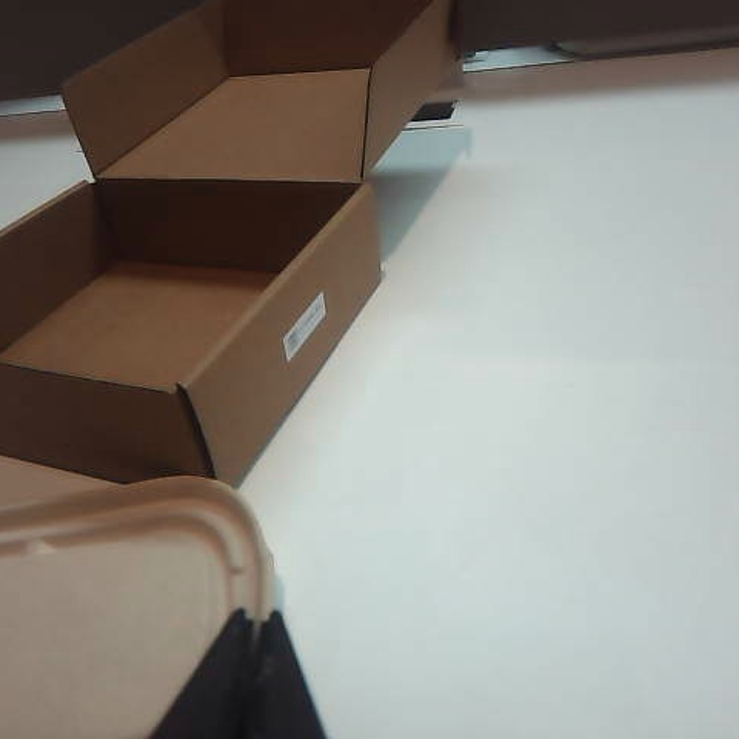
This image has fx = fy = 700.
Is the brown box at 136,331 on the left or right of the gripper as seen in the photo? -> Left.
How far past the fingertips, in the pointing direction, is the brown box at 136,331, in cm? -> 30.0 centimetres.
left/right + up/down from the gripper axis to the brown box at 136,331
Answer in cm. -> 10.9 centimetres left; 11.7 centimetres down.
